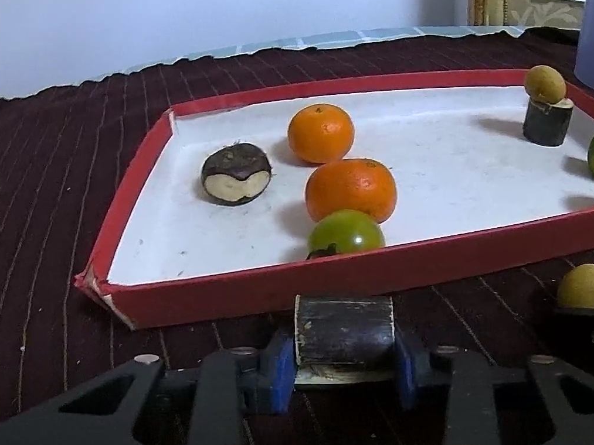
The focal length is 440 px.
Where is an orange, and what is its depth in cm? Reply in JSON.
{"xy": [363, 185], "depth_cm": 19.8}
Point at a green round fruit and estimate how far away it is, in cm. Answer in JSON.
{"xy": [346, 230], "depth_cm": 17.7}
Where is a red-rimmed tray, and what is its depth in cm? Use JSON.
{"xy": [173, 256], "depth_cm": 21.5}
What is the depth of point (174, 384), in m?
0.089
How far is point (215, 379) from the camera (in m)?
0.086
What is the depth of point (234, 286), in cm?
16.2
